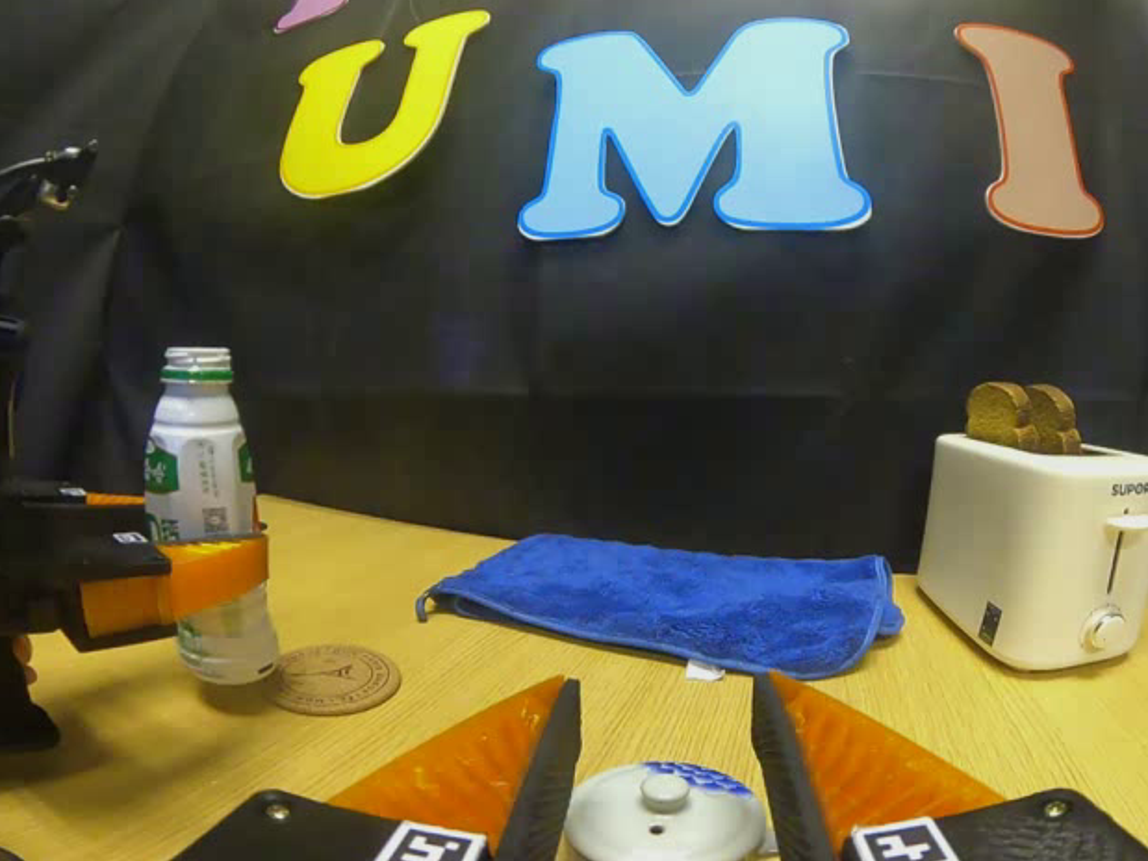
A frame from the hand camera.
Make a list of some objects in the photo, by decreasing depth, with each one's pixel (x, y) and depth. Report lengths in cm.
- yellow letter U: [316, 162], 62.2 cm
- blue letter M: [768, 86], 53.6 cm
- blue towel: [800, 618], 38.1 cm
- round wooden coaster: [332, 680], 30.1 cm

